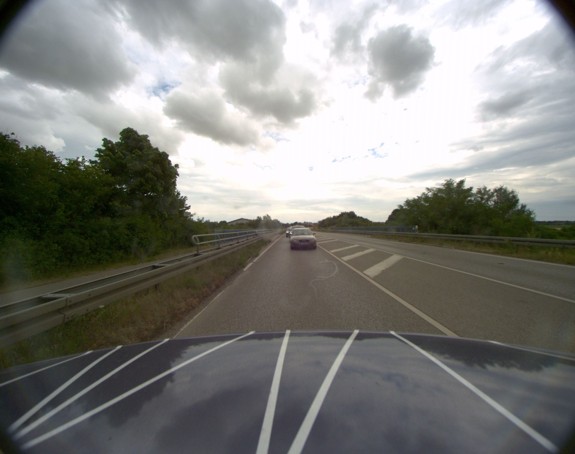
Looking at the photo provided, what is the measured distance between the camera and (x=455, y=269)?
700cm

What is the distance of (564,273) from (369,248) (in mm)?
8152

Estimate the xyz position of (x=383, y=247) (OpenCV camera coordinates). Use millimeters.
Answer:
(6704, 1277, 14269)

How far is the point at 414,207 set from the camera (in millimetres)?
18846

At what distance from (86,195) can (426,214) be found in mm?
22685

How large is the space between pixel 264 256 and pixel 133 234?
22.0 ft

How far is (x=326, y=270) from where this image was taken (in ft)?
24.7

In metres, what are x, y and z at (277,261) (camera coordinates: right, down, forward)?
(-0.55, 1.57, 9.99)

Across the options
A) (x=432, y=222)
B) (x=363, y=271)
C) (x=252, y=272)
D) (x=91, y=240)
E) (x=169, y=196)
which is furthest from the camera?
(x=432, y=222)

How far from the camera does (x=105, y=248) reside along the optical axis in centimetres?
878

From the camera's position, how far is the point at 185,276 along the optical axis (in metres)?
5.02

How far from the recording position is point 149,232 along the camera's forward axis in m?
10.9

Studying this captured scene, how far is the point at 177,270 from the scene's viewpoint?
462cm

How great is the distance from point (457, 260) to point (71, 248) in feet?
50.8

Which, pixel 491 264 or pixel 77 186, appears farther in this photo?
pixel 77 186

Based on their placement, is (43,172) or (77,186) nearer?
(43,172)

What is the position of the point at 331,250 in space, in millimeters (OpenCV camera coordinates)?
(2833, 1398, 13477)

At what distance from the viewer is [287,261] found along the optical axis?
9.76 m

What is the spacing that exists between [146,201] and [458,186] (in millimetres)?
21325

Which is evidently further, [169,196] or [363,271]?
[169,196]

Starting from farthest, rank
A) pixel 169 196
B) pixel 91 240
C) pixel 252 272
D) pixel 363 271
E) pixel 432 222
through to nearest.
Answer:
1. pixel 432 222
2. pixel 169 196
3. pixel 91 240
4. pixel 252 272
5. pixel 363 271

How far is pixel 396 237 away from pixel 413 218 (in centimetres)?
280

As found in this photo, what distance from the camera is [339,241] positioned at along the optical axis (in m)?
20.7
